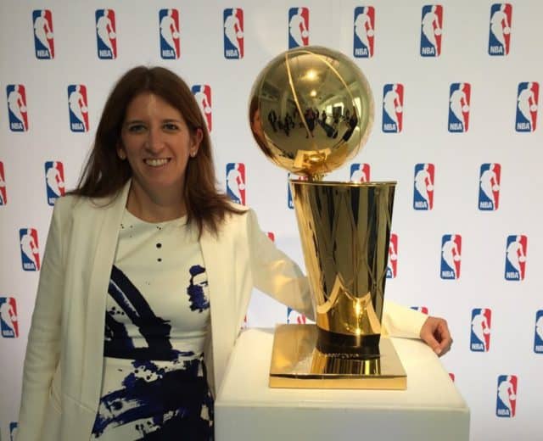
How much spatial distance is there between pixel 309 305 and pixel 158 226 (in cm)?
30

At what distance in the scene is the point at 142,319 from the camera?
0.90 metres

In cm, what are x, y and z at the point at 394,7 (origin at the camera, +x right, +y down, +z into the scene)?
(35, -60, 147)

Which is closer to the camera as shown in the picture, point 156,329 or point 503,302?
point 156,329

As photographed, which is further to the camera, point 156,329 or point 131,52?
point 131,52

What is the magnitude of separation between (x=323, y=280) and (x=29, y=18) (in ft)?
4.32

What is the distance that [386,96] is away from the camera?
1.51 m

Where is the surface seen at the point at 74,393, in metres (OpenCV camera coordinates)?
(-0.33, 0.29, 0.88)

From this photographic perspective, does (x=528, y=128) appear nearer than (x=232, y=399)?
No

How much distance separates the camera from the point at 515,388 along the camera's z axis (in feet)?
5.39

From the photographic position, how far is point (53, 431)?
0.92 m

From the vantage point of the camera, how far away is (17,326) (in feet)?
5.62

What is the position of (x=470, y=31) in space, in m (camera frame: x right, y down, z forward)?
(0.56, -0.53, 1.47)

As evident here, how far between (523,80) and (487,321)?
2.34 ft

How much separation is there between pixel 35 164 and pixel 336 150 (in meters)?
1.23

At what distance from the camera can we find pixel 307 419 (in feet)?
1.99

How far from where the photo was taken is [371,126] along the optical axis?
0.72 metres

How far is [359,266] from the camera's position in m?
0.70

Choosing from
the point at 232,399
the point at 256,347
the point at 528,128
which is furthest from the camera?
the point at 528,128

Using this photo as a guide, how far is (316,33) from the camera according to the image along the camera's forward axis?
4.92 ft

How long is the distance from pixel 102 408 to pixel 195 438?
169 millimetres

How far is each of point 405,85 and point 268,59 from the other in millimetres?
400

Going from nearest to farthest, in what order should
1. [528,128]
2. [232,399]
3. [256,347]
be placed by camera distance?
[232,399] → [256,347] → [528,128]
